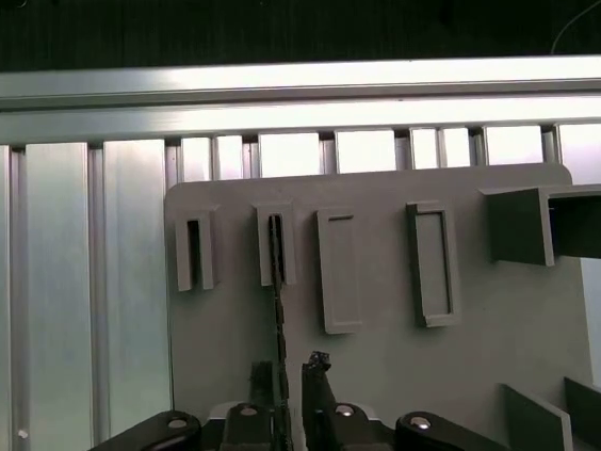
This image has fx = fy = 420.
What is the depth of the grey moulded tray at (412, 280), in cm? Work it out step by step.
Real size ≈ 20.8 cm
Edge pixels: (169, 307), (584, 307)
Size in pixels = 584 − 169 = 415 px
Distance = focal length × real size ÷ size in pixels = 420 × 20.8 ÷ 415 = 21.1 cm
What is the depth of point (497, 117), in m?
0.22
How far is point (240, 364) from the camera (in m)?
0.20
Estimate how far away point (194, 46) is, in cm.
103.3
